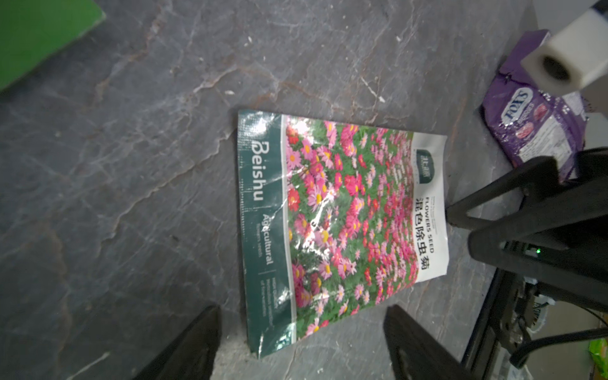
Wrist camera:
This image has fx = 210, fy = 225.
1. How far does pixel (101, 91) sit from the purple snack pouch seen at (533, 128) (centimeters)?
35.7
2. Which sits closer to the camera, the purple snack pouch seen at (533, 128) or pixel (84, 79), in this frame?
pixel (84, 79)
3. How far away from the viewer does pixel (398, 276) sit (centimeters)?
15.2
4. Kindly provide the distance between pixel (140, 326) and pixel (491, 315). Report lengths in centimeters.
30.9
